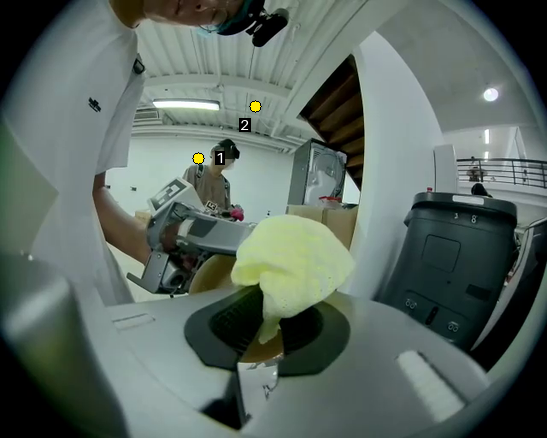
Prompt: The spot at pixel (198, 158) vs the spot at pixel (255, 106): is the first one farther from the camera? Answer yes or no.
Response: yes

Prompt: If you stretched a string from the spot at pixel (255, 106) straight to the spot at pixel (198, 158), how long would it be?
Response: Approximately 1.86 m.

